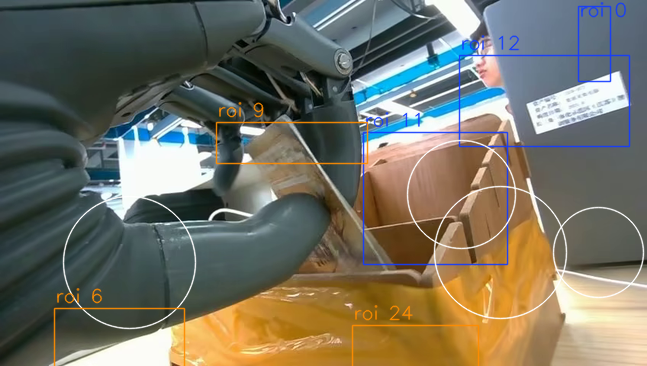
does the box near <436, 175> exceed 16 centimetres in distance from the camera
Yep
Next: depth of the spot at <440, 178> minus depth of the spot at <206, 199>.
Around -57 centimetres
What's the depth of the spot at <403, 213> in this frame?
Around 24 centimetres
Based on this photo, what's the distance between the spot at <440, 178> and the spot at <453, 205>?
Around 2 centimetres
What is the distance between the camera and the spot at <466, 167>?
Around 21 centimetres
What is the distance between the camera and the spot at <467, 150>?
Around 21 centimetres
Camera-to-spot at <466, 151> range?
Around 21 centimetres
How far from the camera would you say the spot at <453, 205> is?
Around 22 centimetres
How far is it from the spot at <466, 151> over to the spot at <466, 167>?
Around 1 centimetre
